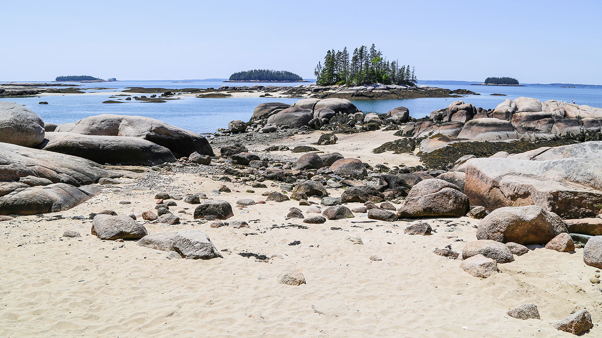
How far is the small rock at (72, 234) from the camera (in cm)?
768.4
